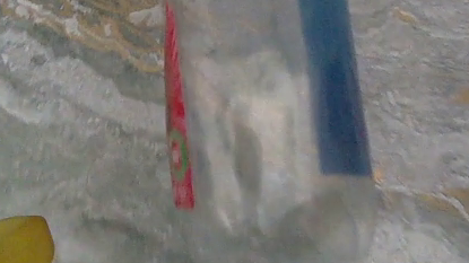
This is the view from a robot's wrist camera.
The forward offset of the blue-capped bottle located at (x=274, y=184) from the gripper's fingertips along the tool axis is 1.5 cm.
